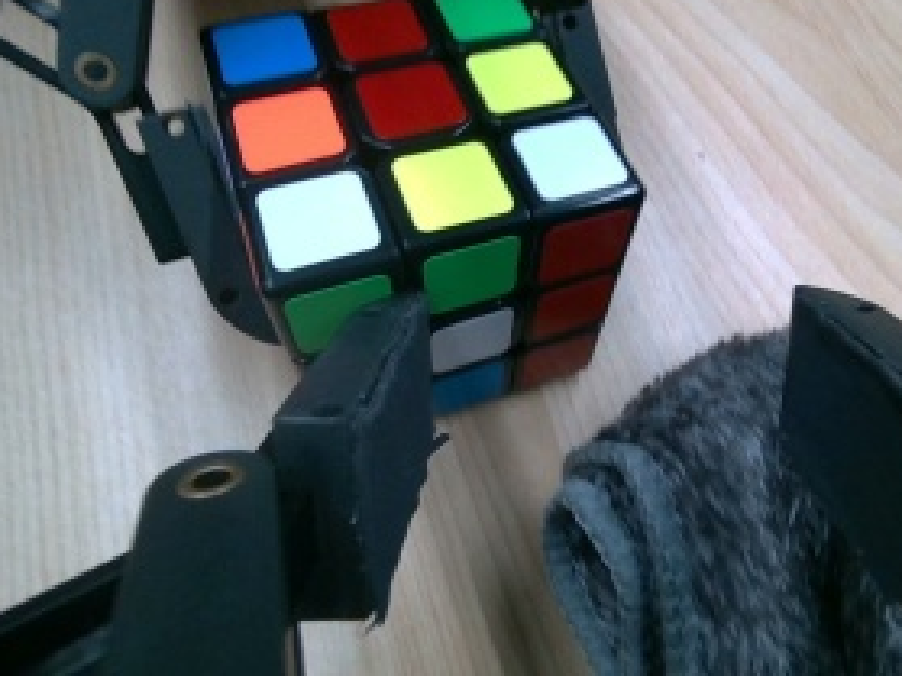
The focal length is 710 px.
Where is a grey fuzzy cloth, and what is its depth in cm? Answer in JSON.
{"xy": [709, 580], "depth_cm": 10.3}
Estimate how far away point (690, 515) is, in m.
0.10
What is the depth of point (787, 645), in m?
0.11
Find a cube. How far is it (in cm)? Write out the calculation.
Location: (428, 173)
Edges: (242, 231), (632, 171)
Size in pixels = √((632 − 242)² + (231 − 171)²) = 395 px
Actual size ≈ 5.8 cm
Depth = focal length × actual size / size in pixels = 710 × 5.8 / 395 = 10.4 cm
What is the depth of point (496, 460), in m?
0.14
